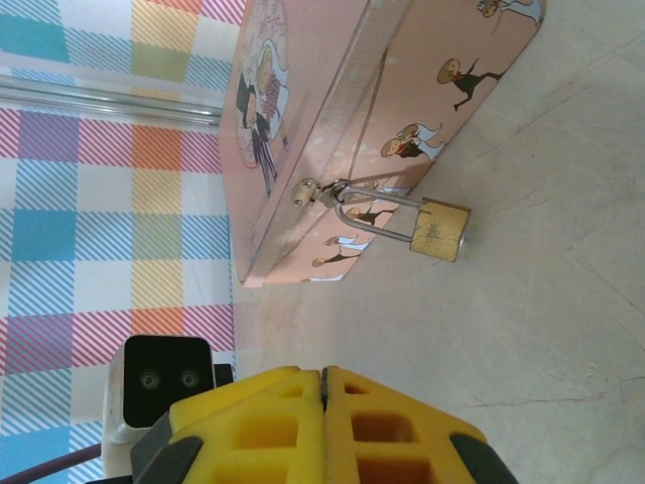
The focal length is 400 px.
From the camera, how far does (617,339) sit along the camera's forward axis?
148 mm

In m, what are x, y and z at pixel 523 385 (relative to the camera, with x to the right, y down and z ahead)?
(0.096, 0.066, 0.183)

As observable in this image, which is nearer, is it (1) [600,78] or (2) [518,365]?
(1) [600,78]

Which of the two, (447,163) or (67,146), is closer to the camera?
(447,163)

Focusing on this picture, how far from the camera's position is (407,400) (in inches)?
2.93

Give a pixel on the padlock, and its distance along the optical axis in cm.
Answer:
(438, 230), 20.8 cm

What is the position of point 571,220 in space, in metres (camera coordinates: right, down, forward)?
(0.106, -0.010, 0.163)

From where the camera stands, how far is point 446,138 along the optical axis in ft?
0.726

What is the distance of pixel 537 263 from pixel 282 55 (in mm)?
175

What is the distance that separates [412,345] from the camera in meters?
0.256

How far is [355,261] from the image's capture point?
0.320m

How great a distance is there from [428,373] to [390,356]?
0.040 metres

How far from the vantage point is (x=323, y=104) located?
0.181 m

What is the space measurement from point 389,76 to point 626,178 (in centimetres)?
10.1

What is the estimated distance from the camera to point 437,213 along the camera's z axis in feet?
0.676

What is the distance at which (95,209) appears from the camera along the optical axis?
69.9 cm

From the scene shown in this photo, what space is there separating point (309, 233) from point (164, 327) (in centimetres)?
54.6

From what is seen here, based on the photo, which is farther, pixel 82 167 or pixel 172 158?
pixel 172 158
